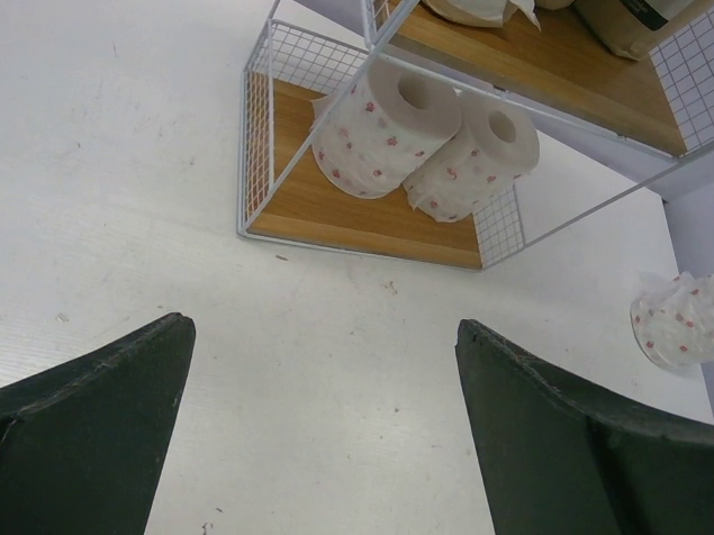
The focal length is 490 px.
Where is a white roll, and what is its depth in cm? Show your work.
Pixel: (697, 318)
Opposite edges: (690, 275), (704, 362)
Size in pixels = sqrt((704 - 690)**2 + (362 - 275)**2) = 88 px
Real size ~ 11.8 cm
Depth = focal length * real size / size in pixels = 490 * 11.8 / 88 = 65.7 cm
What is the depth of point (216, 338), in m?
0.416
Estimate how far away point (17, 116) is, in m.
0.401
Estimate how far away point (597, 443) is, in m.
0.068
